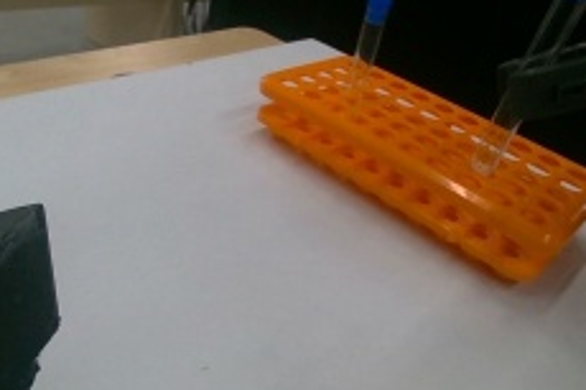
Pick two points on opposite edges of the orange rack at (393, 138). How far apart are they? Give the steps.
Physical size ≈ 24.0 cm
Opposite edges: (261, 81), (571, 236)
Size in the image = √((571 - 261)² + (236 - 81)²) = 347 px
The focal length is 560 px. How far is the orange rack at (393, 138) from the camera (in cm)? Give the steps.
Distance = focal length · physical size / size in the image = 560 · 24.0 / 347 = 38.7 cm
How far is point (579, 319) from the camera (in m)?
0.341
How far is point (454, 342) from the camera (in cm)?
30.5
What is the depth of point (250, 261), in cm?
32.8
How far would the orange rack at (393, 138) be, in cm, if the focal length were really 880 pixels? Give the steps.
Distance = focal length · physical size / size in the image = 880 · 24.0 / 347 = 60.9 cm
